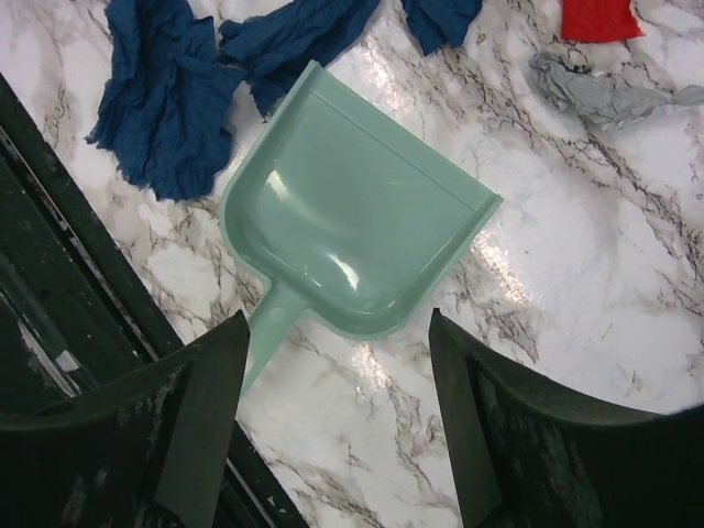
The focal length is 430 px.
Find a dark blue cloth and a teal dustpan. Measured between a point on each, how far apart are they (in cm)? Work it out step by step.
Dark blue cloth: pixel (167, 98), depth ≈ 27.3 cm
Teal dustpan: pixel (345, 213), depth ≈ 28.0 cm
Gap across the image ≈ 13.5 cm
Depth gap = 28.0 - 27.3 = 0.7 cm
Total distance = √(gap across the image² + depth gap²) = √(13.5² + 0.7²) = 13.5 cm
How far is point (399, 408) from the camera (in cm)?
30.3
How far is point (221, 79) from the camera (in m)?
0.24
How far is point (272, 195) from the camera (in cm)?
28.3
